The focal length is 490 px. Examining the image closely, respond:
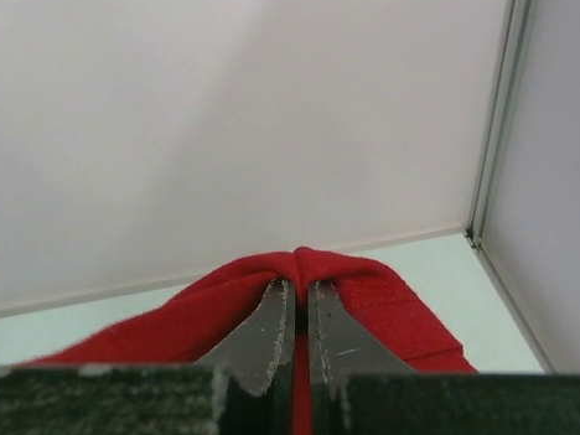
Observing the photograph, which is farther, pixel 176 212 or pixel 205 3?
pixel 176 212

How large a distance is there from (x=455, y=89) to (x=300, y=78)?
0.831 ft

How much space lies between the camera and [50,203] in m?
0.80

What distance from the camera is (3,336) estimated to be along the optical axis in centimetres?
89.2

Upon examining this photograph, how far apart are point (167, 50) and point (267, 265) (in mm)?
597

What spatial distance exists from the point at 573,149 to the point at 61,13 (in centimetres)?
69.1

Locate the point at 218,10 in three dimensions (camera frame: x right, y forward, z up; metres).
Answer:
(-0.093, 0.641, 0.272)

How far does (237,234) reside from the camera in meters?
0.91

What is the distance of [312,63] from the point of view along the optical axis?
0.71m

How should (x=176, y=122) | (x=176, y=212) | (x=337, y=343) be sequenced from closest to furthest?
1. (x=337, y=343)
2. (x=176, y=122)
3. (x=176, y=212)

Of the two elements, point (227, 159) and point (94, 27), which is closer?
point (94, 27)

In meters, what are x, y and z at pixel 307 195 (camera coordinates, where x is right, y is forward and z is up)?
(0.033, 0.868, 0.040)

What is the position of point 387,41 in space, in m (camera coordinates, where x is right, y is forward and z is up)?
(0.141, 0.698, 0.255)

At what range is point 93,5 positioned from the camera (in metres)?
0.62

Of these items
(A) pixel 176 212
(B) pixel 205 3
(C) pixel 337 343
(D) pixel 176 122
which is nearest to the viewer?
(C) pixel 337 343

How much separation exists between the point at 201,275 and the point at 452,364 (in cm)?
85.1

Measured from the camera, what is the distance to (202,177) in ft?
2.67

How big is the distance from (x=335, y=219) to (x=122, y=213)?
38.1cm

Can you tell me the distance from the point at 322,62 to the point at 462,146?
30.7 centimetres

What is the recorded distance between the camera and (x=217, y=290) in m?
0.14

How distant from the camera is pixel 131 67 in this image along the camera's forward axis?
67.4cm

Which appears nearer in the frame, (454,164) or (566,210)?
(566,210)

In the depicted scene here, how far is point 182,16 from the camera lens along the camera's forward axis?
64.0 centimetres
